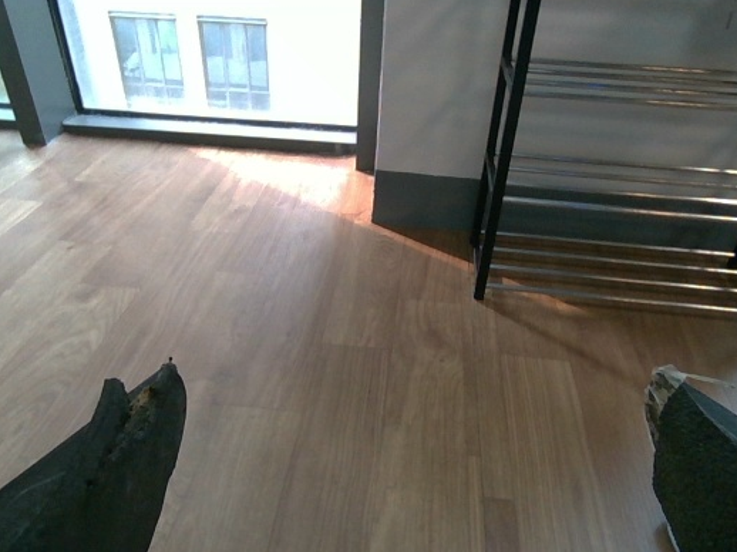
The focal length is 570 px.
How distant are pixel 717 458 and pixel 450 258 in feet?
3.254

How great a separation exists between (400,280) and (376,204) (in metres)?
0.250

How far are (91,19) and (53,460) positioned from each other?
1.776 metres

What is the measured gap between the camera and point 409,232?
1.153 m

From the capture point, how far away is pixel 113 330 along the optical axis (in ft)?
2.850

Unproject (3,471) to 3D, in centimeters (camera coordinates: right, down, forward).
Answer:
(-42.9, 23.0, 65.9)

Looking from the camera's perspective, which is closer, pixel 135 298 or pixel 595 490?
pixel 595 490

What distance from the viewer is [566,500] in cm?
65.2

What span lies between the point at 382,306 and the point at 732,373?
0.519 metres

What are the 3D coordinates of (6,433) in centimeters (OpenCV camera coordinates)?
(-45.6, 19.8, 70.5)

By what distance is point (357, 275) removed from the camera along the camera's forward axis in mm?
1015

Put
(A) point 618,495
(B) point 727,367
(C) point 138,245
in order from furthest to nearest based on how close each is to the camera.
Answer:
(C) point 138,245
(B) point 727,367
(A) point 618,495

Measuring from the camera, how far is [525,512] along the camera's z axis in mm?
639

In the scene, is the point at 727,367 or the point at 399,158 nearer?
the point at 727,367

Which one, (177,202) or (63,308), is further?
(177,202)

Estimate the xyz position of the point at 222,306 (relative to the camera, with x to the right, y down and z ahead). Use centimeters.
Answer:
(-23.9, 5.0, 92.9)

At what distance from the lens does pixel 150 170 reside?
4.595 ft

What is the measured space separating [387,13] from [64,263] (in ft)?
2.441

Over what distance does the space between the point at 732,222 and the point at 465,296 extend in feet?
1.872

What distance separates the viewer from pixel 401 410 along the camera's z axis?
754 millimetres

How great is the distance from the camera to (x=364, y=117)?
4.399 ft

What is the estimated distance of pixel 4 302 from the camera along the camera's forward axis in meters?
0.926

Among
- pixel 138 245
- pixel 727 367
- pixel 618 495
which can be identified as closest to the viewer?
pixel 618 495
